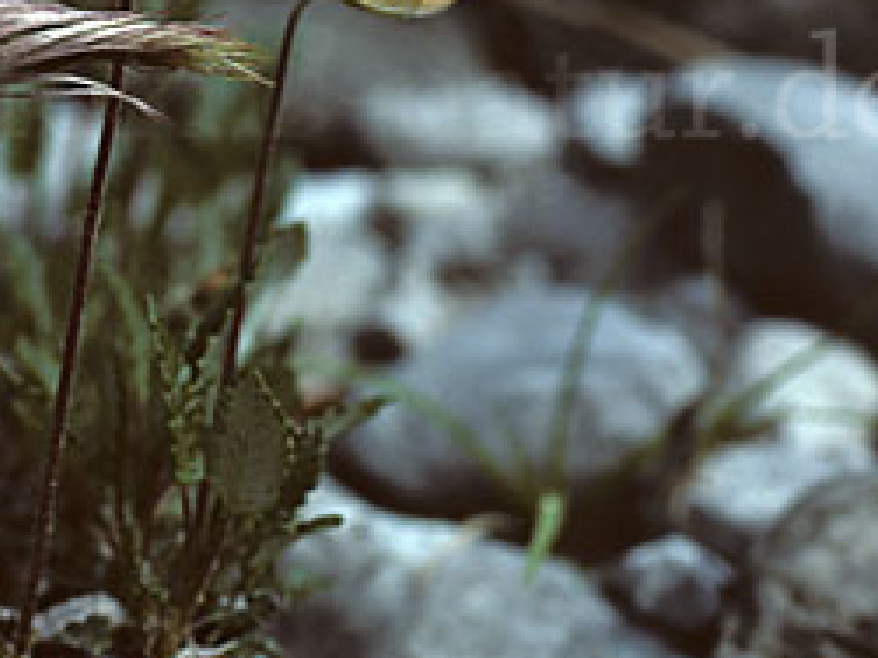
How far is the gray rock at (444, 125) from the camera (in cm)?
76.0
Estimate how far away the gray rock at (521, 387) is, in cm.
65.3
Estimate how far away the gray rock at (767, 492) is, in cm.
65.3
